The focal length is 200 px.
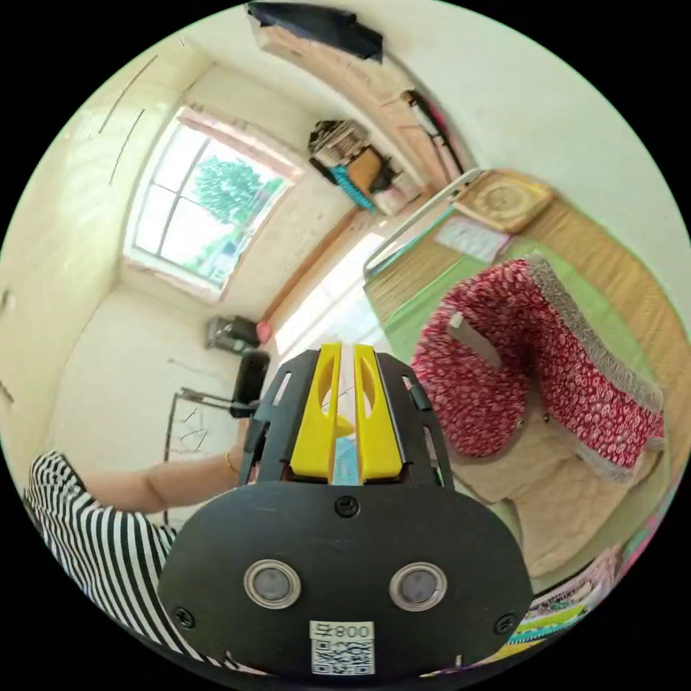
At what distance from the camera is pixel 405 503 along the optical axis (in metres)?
0.045

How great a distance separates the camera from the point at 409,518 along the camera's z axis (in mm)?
41

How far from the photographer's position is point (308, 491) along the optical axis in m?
0.047

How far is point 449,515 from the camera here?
0.133 feet

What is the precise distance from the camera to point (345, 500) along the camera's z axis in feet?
0.154
